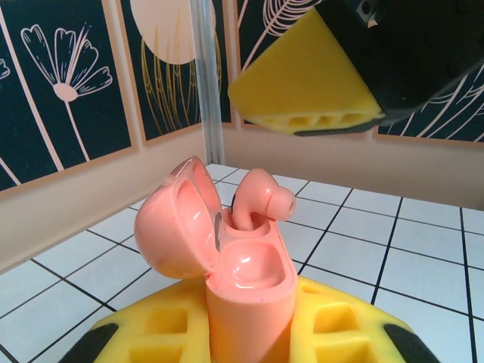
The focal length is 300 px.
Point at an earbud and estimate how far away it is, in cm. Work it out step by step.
Pixel: (259, 194)
Endpoints: (237, 189), (276, 219)
Apparent size = √((276 - 237)² + (219 - 189)²) = 49 px
True size ≈ 1.7 cm
Distance from the camera = focal length · true size / apparent size = 300 · 1.7 / 49 = 10.4 cm
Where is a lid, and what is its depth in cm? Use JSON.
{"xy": [178, 218], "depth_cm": 6.2}
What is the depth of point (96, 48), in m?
0.57
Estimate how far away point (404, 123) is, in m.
0.63
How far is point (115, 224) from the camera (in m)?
0.58
